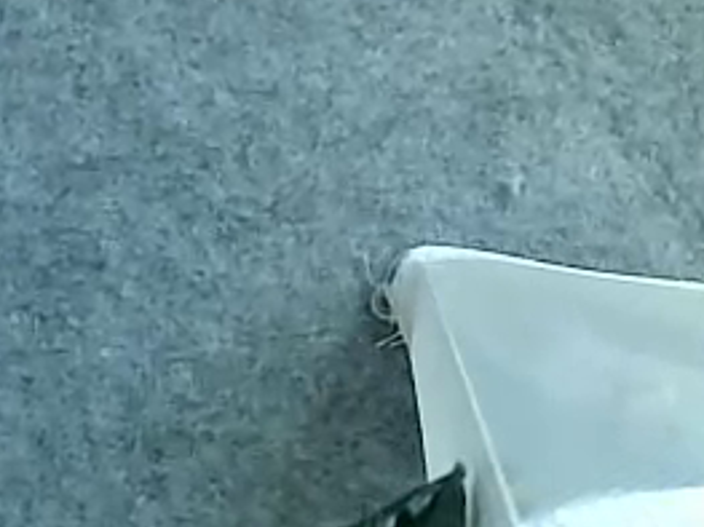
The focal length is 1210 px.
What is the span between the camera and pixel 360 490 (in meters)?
0.288

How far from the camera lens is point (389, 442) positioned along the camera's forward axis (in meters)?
0.291

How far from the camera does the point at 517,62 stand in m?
0.314

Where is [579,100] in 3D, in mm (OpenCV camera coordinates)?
(59, -42, 311)

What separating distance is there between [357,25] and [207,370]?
0.096 m

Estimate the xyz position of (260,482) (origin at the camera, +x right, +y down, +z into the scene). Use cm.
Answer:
(-2.2, 5.2, 28.9)

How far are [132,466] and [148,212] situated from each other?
0.062m

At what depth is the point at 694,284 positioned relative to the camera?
29.9 cm

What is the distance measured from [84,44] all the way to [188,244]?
2.27 inches

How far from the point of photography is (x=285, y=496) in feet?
0.946

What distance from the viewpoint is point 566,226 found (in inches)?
11.92

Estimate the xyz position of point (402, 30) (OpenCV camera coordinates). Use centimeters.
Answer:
(1.3, -6.0, 31.6)

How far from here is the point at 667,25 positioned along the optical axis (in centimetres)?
31.6

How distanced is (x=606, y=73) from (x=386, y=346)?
9.2cm

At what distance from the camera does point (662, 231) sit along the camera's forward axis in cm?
30.3

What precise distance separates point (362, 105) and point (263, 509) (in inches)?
4.09

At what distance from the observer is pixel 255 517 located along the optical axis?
0.943 feet
